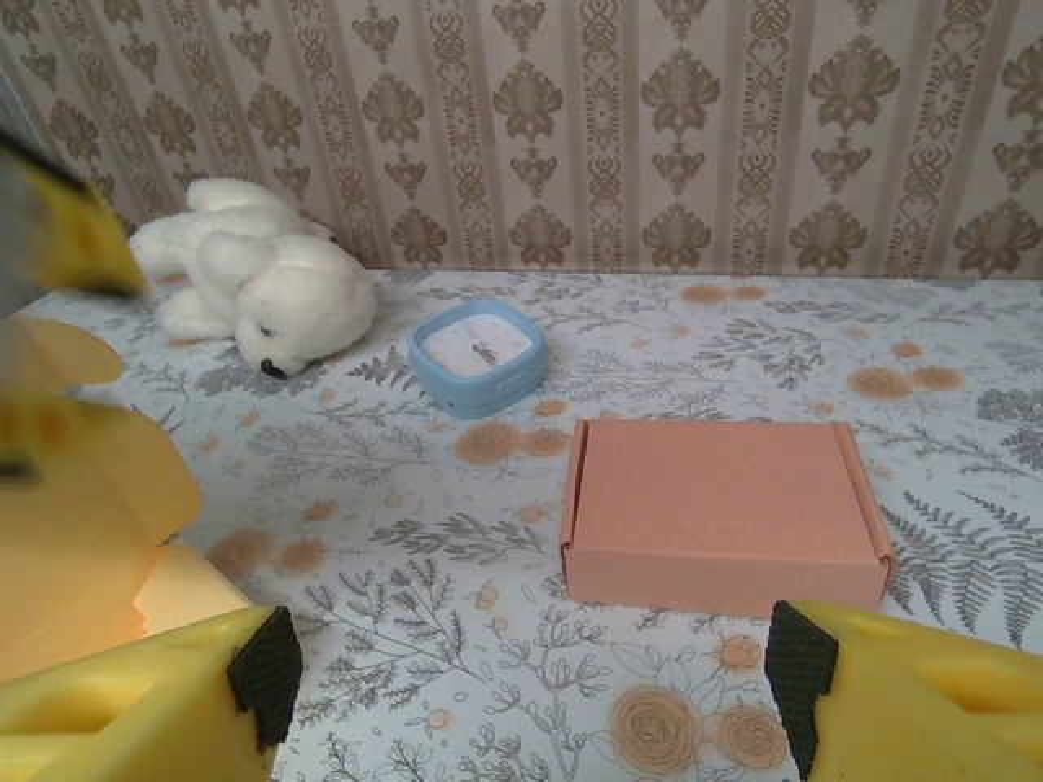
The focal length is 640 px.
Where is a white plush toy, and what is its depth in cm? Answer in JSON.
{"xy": [277, 289], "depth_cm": 49.4}
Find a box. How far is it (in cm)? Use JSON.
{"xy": [719, 517], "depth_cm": 31.5}
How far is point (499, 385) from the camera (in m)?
0.456
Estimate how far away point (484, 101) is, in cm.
61.3
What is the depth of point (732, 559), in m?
0.295
